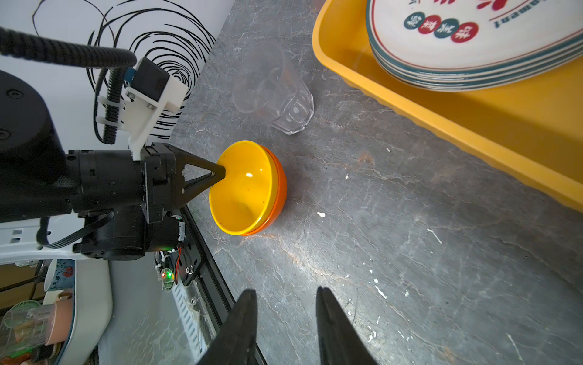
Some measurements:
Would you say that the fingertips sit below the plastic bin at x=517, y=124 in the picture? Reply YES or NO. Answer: YES.
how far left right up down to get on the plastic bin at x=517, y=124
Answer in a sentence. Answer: Slide 195 mm right and 51 mm up.
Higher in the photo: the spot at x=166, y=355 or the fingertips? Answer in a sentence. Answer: The fingertips are higher in the photo.
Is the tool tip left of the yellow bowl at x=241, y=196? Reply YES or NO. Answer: NO.
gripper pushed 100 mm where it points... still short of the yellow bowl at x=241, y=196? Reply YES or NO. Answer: YES.
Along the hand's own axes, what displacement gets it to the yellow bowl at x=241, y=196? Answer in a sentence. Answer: Go 61 mm left, 71 mm down and 204 mm forward.
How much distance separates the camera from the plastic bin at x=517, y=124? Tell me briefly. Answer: About 169 mm from the camera.
